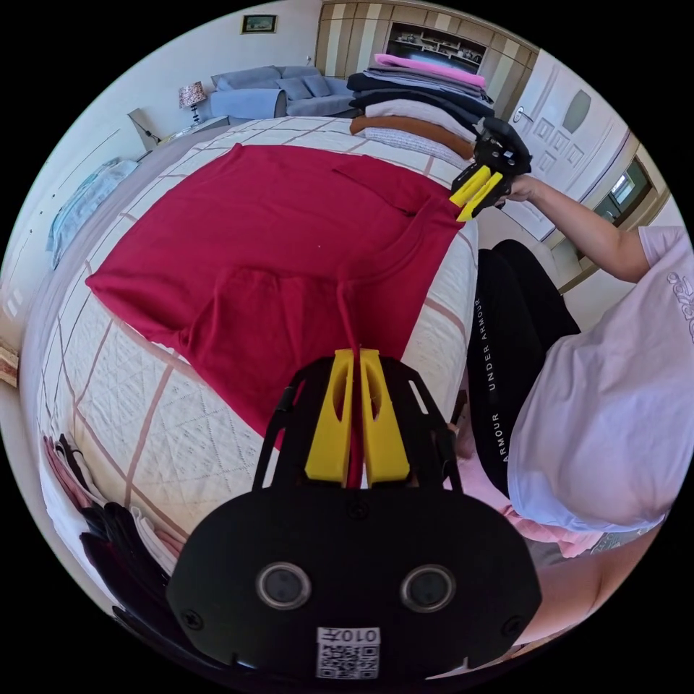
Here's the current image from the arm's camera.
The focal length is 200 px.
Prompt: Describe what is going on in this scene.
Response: A person beside a bed is using hand-held grippers with yellow fingers to handle a piece of clothing spread out on a quilted cover. A pile of folded fabric sits at the far end of the bed, and there is living-room style furniture in the background.

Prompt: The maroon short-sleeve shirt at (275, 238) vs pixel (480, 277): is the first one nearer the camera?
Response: Yes.

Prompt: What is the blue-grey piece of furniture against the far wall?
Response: It is a sofa with cushions on it.

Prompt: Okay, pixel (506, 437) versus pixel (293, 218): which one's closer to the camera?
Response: Pixel (293, 218).

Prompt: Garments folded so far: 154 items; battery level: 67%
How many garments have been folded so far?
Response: 154 items

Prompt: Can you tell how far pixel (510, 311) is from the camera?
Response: ~34.0 centimetres.

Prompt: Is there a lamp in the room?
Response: Yes, there is a lamp with a patterned shade near the far wall.

